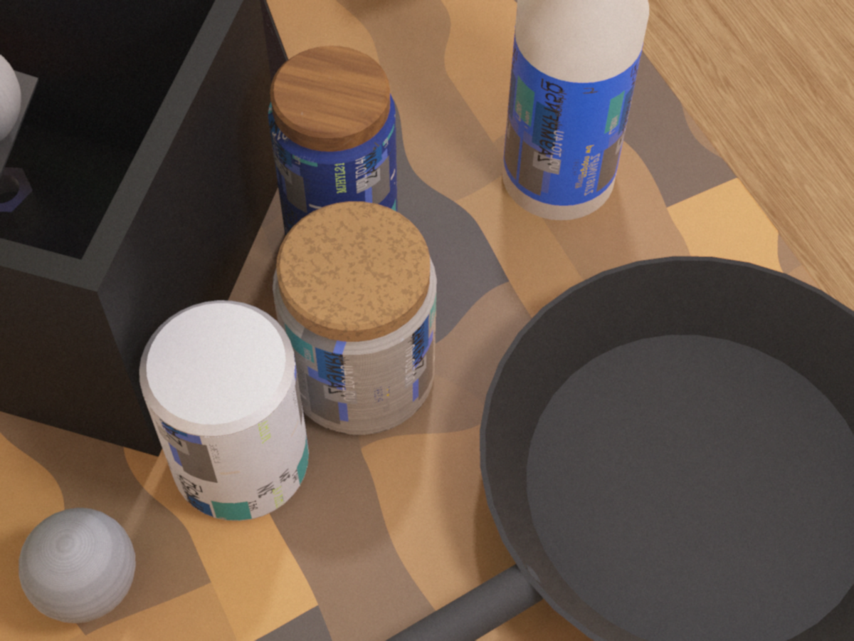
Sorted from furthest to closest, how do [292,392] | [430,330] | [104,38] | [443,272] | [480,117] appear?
[480,117] > [443,272] > [104,38] > [430,330] > [292,392]

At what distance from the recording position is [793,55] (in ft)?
6.864

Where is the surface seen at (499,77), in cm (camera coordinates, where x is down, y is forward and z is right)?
(-15.6, 89.3, 4.7)

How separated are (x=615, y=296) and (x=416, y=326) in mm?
140

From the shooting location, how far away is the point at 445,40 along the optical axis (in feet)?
2.983

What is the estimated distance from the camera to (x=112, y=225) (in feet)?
2.055

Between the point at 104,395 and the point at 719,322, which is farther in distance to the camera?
the point at 719,322

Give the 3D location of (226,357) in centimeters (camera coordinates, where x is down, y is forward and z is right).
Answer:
(1.8, 66.0, -9.6)

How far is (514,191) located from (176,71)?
0.212 m

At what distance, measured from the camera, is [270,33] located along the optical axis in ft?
2.954

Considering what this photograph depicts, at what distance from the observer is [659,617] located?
706 millimetres

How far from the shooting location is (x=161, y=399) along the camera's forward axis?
649mm

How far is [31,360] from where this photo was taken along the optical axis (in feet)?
2.276

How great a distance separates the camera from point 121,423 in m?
0.729

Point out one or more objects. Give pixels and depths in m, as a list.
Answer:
- jar (332, 132): 0.698 m
- can (227, 408): 0.646 m

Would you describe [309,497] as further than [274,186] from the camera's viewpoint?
No

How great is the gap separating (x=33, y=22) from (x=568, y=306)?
33.9 cm

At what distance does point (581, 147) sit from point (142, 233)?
262 mm
